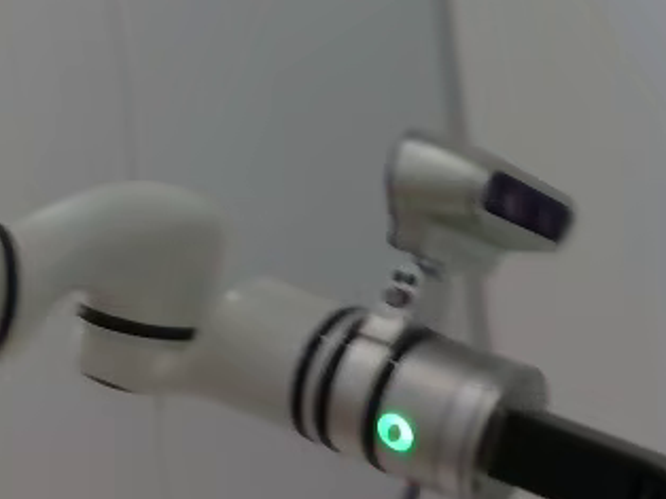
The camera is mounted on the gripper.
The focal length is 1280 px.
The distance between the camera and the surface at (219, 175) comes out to 1.4 metres.
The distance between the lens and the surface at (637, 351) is 1.0 metres.
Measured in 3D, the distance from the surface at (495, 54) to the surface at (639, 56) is 0.3 metres.
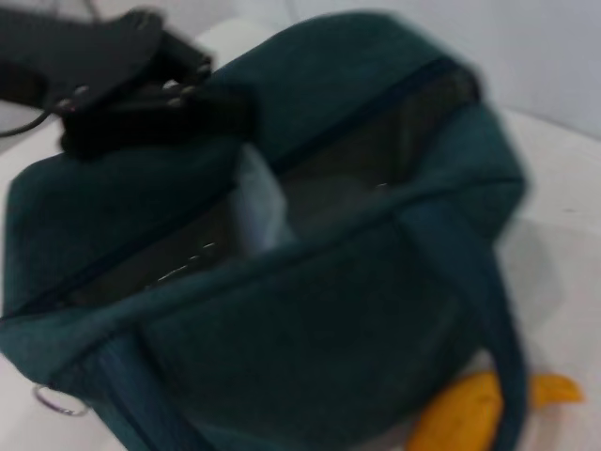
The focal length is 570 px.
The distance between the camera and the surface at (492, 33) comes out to 0.5 metres.
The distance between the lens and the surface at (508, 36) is 0.5 metres.
